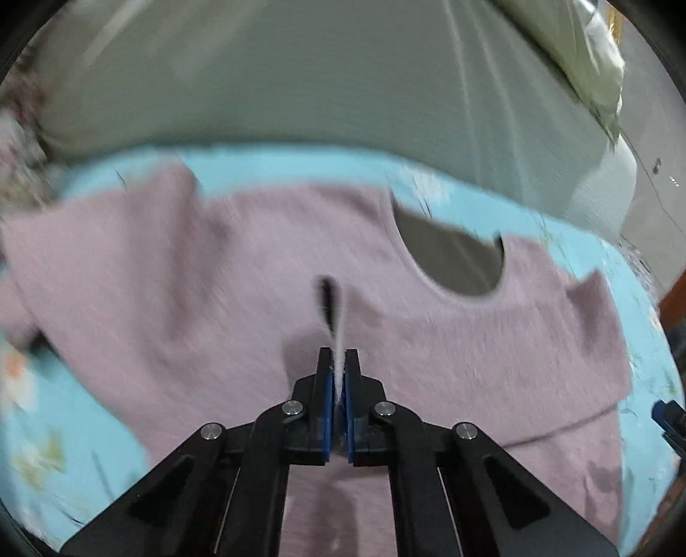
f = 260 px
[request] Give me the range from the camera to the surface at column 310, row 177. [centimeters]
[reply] about 24.2 centimeters
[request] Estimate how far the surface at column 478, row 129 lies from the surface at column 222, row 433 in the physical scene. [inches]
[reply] about 16.0 inches
